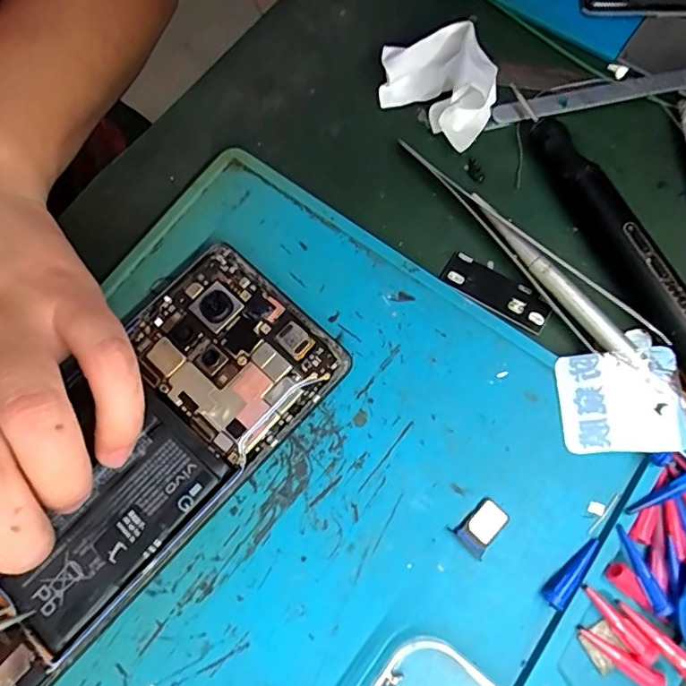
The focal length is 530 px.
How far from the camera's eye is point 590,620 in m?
0.176

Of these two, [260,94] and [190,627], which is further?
[260,94]

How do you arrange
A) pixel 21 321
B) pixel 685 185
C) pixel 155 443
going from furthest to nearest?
1. pixel 685 185
2. pixel 155 443
3. pixel 21 321

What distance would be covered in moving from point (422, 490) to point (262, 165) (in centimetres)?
14.7

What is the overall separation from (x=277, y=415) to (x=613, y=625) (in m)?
0.133

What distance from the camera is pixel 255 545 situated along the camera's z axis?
0.187 m

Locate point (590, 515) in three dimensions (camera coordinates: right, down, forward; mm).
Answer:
(88, 61, 188)

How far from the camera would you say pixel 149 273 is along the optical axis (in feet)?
0.696

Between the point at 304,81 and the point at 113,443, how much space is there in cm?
17.5

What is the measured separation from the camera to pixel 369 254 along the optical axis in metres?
0.215

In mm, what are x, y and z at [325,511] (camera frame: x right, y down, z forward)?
(-6, 61, 190)

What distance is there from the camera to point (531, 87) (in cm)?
23.5

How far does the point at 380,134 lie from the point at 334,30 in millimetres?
61

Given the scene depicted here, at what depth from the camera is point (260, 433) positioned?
0.192 m

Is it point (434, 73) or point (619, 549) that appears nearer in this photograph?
point (619, 549)

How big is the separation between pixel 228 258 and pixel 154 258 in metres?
0.033

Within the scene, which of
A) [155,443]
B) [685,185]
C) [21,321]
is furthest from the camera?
[685,185]

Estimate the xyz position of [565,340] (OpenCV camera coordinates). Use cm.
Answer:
(8.6, -0.1, 20.3)

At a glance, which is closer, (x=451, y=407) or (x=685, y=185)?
(x=451, y=407)

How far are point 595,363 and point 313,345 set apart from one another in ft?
0.345

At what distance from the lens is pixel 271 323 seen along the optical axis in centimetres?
20.3

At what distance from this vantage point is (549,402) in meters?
0.198

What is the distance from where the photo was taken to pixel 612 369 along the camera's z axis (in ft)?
0.637
